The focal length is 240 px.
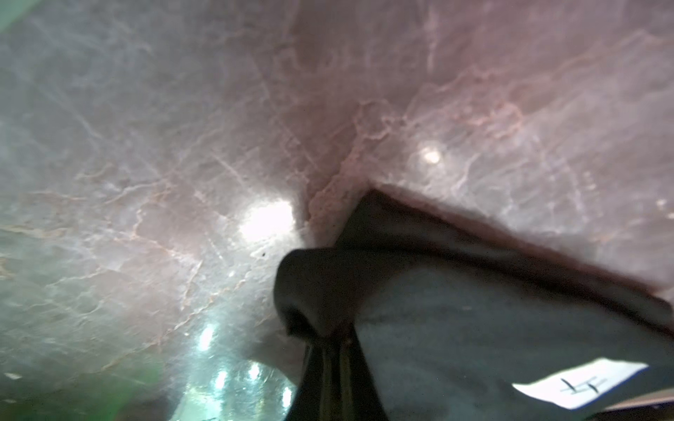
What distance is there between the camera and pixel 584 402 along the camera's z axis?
0.479ft

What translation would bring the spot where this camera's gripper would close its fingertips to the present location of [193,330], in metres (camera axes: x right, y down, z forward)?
(-0.072, 0.009, 0.026)

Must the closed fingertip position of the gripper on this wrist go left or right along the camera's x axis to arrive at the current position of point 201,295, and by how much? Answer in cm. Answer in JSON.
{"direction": "left", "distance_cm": 5.9}

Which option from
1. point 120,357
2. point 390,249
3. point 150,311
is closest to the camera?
point 390,249

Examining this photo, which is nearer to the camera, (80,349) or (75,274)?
(75,274)

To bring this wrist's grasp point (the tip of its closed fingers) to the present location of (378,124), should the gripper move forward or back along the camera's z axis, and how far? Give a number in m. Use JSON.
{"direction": "back", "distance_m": 0.030}

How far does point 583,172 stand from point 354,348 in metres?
0.092

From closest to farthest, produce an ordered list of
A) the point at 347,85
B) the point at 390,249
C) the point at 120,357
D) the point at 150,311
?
the point at 347,85, the point at 390,249, the point at 150,311, the point at 120,357

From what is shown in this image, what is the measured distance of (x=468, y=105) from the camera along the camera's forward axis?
6.3cm

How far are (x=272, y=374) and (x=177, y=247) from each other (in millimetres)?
107

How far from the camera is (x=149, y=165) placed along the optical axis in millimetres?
71

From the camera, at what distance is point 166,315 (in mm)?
113

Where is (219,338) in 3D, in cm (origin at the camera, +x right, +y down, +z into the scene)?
(-6.0, 6.5, 12.6)

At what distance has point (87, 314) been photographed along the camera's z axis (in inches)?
4.38

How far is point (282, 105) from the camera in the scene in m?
0.062

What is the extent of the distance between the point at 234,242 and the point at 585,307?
0.151 metres

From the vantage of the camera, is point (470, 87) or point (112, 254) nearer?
point (470, 87)

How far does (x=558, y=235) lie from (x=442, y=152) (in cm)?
6.4

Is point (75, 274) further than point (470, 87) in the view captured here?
Yes

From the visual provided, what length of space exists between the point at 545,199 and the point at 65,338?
225 millimetres

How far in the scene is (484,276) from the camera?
0.095 m

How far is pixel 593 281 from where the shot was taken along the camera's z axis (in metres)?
0.104

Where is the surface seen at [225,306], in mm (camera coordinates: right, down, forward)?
(-50, 44, 110)

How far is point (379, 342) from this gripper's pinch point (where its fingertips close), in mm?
29

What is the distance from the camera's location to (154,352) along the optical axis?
0.434 ft

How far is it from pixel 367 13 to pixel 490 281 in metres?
0.098

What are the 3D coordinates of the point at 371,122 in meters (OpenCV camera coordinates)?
(0.011, -0.022, 0.065)
